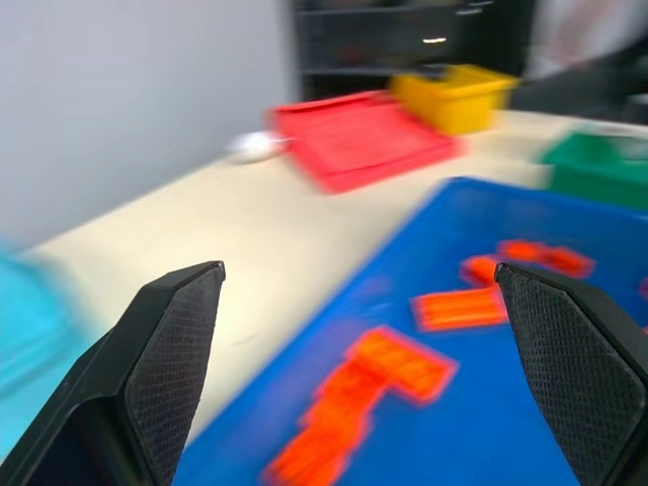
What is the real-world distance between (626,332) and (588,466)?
2.3 cm

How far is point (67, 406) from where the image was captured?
0.176 feet

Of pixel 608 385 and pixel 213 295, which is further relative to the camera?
pixel 213 295

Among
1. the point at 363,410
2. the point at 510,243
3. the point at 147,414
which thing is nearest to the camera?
the point at 147,414

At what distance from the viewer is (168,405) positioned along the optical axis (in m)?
0.067

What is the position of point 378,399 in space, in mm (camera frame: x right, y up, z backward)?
(34, -97, -247)

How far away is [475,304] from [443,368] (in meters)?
0.067

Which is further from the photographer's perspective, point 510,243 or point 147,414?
point 510,243

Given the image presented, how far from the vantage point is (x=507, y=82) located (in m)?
0.603

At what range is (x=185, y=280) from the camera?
0.080m

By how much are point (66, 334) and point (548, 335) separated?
0.277 m

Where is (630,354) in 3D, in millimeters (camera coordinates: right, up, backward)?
(46, -17, -59)

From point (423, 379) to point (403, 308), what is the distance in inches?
2.85

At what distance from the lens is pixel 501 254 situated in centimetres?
35.2

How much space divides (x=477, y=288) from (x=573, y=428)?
26.3 centimetres

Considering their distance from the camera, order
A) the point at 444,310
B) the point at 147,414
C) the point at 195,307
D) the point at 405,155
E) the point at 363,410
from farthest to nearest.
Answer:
the point at 405,155 > the point at 444,310 > the point at 363,410 > the point at 195,307 > the point at 147,414

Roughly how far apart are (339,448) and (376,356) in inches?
2.49

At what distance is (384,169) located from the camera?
0.515 meters

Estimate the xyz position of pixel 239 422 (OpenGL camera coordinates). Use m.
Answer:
(-0.040, -0.085, -0.188)

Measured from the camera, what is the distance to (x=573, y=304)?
2.79 inches

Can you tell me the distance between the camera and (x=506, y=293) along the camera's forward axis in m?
0.097

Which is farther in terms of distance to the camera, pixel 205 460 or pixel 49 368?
pixel 49 368

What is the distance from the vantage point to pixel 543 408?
0.080 meters
